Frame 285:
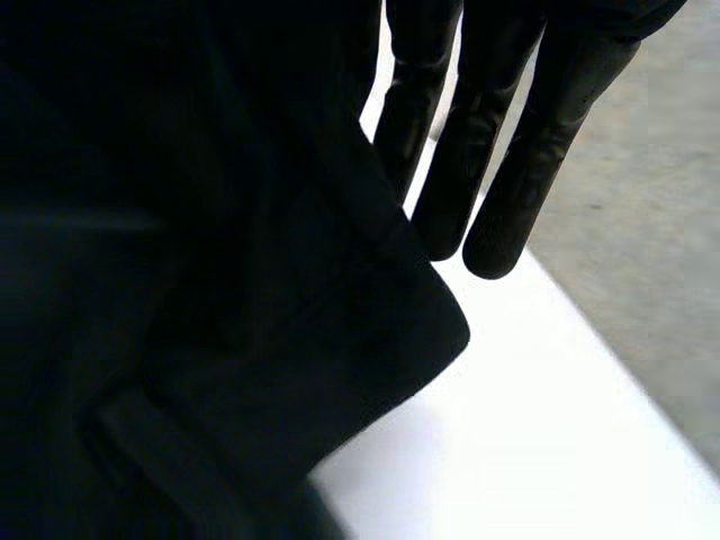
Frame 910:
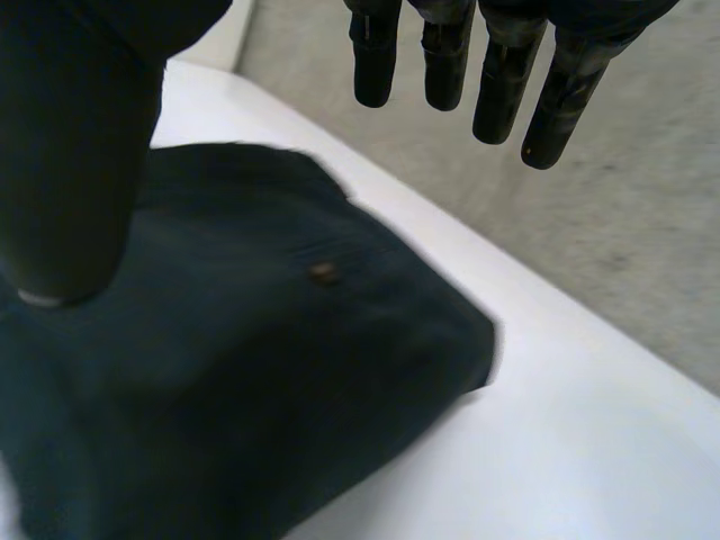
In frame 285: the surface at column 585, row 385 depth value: 14.9in
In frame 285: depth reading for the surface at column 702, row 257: 18.1in
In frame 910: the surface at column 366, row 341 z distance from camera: 8.3in
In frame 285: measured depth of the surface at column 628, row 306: 19.9in
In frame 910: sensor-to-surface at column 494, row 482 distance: 9.9in
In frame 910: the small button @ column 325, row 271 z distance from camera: 9.5in
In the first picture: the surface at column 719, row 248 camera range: 17.7in
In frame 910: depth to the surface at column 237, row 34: 33.8in
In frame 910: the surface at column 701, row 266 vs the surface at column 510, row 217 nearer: the surface at column 701, row 266
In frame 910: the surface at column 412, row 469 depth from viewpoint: 9.3in
